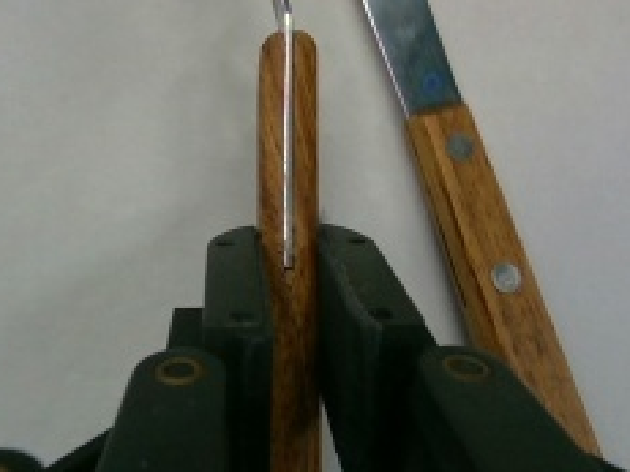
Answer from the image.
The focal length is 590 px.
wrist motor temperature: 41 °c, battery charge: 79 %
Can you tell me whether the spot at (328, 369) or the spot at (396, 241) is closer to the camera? Going with the spot at (328, 369).
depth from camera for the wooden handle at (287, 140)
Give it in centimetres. The camera is 9 cm from the wooden handle at (287, 140).
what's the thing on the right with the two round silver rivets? it's a utensil with a wooden handle and a flat metal blade.
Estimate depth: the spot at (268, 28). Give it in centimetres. Its depth is about 13 cm.
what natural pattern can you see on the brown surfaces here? woodgrain
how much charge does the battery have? 79 %
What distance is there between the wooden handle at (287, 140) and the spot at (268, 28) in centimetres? Close to 5 cm.
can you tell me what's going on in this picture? a dark gripper is holding a utensil by its wooden handle, with another wooden-handled utensil lying on a pale surface to the right.
